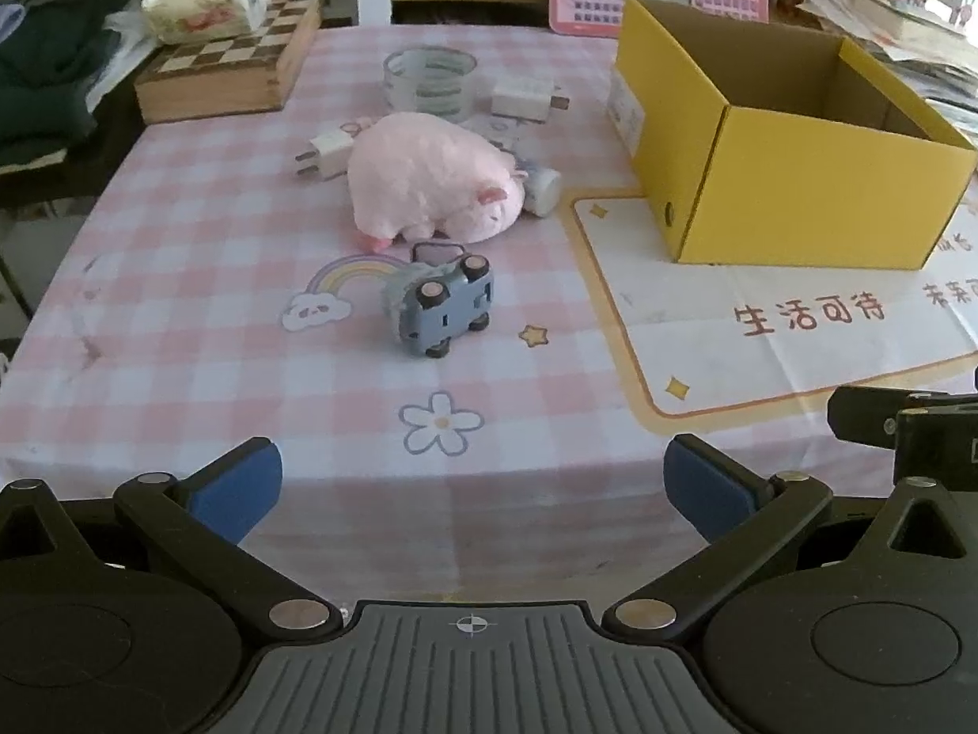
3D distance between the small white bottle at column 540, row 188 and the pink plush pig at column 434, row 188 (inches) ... 3.1
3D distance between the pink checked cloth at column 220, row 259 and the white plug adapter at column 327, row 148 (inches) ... 4.5
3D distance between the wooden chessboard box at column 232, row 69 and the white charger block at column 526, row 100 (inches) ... 10.5
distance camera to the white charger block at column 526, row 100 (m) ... 0.491
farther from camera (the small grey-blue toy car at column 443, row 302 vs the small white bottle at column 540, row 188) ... small white bottle
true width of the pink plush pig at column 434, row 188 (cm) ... 7.3
